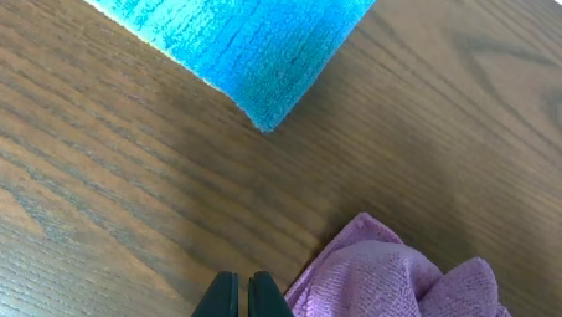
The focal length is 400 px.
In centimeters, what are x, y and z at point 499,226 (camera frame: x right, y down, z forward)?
(15.4, 4.8, 30.2)

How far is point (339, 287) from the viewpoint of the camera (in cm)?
20.2

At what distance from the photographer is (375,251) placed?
0.204 m

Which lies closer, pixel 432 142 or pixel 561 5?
pixel 432 142

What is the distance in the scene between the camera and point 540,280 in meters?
0.307

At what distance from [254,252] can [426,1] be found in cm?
23.4

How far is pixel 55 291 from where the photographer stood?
0.612 ft

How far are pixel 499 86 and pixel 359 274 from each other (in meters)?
0.220

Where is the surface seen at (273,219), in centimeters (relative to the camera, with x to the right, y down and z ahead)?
(-0.5, 3.5, 23.8)

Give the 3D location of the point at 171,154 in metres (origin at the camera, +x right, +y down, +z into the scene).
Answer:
(-0.061, -0.002, 0.221)

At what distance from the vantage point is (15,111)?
0.193 meters

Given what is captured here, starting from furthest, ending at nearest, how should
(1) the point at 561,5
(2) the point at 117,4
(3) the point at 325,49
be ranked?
(1) the point at 561,5, (3) the point at 325,49, (2) the point at 117,4

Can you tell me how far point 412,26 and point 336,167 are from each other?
13.1 centimetres

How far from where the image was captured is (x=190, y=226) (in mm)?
218

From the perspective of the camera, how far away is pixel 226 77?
194 millimetres

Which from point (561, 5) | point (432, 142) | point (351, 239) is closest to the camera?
point (351, 239)

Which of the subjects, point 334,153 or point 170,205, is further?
point 334,153

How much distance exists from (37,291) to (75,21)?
0.473 ft

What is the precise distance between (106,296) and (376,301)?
0.130m

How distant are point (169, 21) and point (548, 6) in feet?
1.165

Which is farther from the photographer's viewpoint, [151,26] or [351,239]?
[351,239]

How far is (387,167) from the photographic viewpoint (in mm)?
276

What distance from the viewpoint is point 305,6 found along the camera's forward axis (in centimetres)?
20.8
